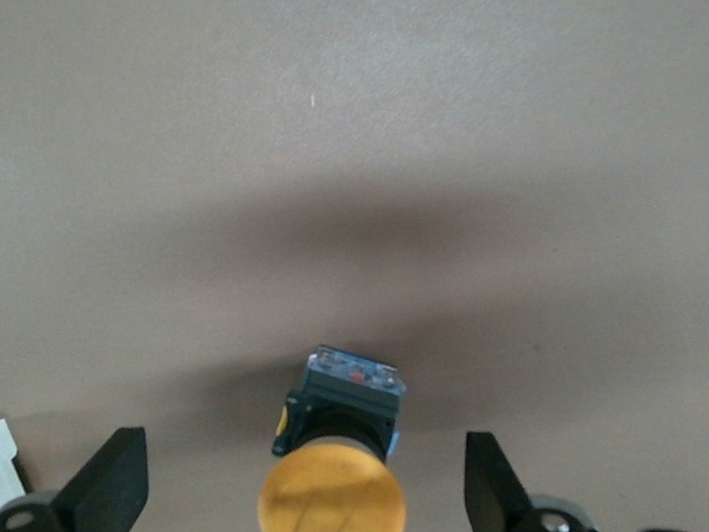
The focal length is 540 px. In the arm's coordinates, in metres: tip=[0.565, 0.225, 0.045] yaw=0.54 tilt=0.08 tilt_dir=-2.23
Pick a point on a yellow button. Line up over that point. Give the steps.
Yellow button: at (332, 504)
Going straight down, the gripper lands at: (311, 445)
Offset right in the image ≈ 0.009 m
Offset up in the image ≈ -0.003 m
Image right, in the arm's axes = (cos(yaw), sin(yaw)) = (cos(0.54), sin(0.54)) = (0.858, 0.514)
Image up, in the arm's axes = (-sin(yaw), cos(yaw)) = (-0.514, 0.858)
Move = offset right × image right + offset up × image up = 0.009 × (0.858, 0.514) + (-0.003) × (-0.514, 0.858) = (0.009, 0.002) m
New position = tip + move = (0.565, 0.225) + (0.009, 0.002) = (0.574, 0.227) m
Length of the move = √(0.009² + 0.002²) = 0.009 m
Lined up before the move (within 0.02 m)? 0.009 < 0.02, so yes
